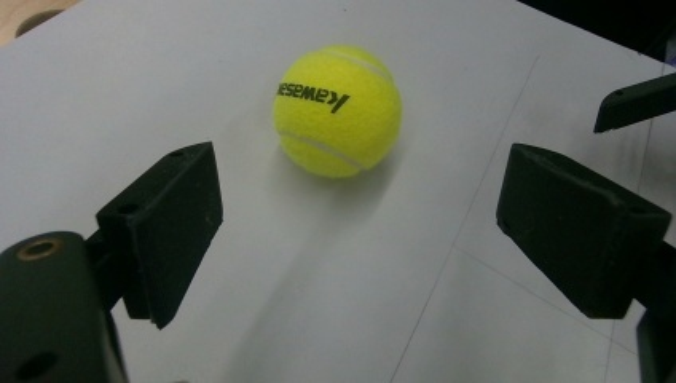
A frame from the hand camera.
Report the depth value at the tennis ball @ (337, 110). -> Roughly 15.3 centimeters
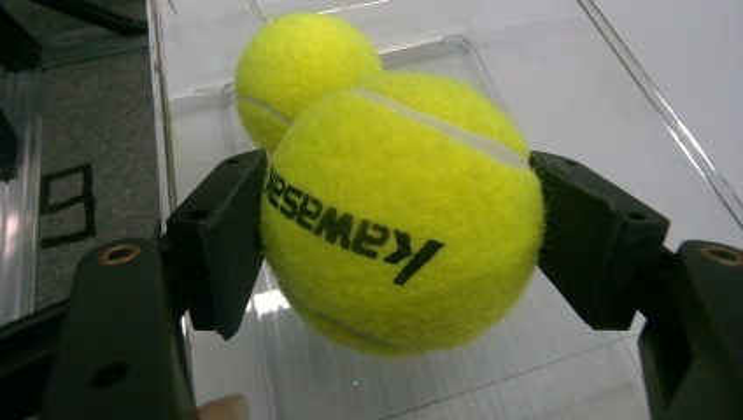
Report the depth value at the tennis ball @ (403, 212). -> Roughly 7.8 centimeters
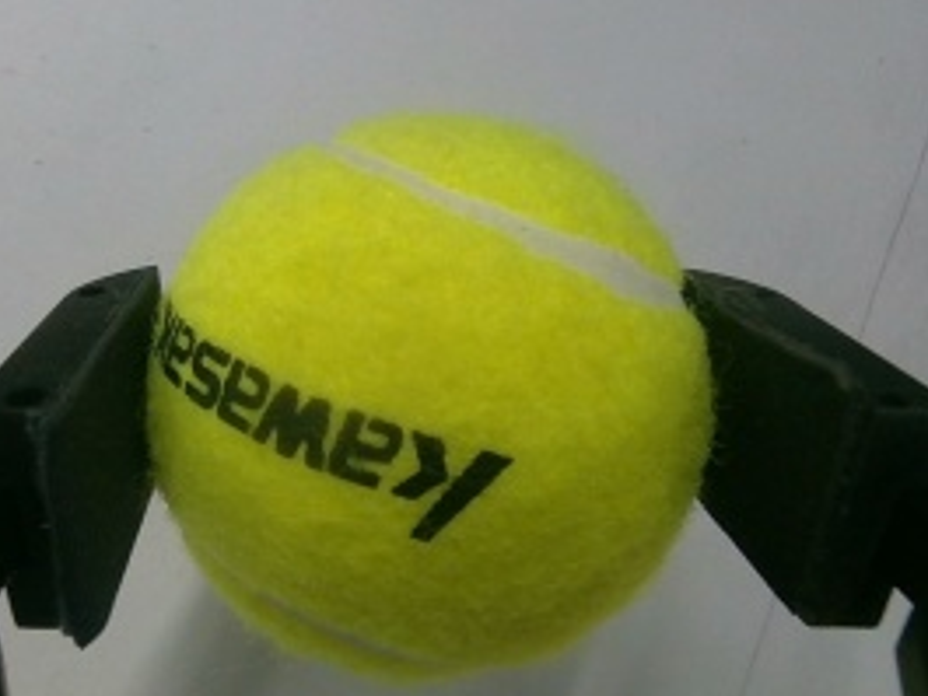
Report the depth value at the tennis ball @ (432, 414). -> Roughly 7.9 centimeters
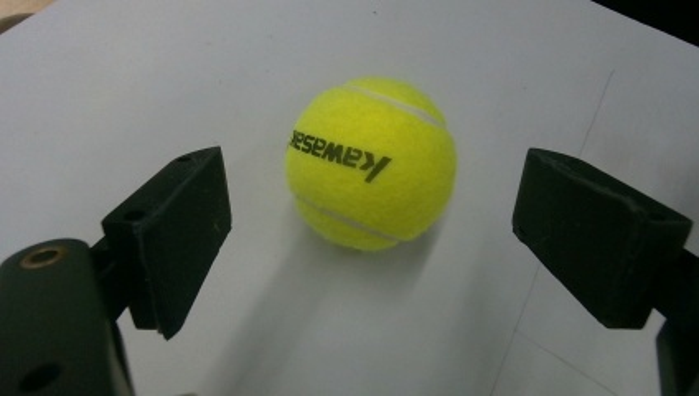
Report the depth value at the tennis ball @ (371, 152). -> Roughly 11.3 centimeters
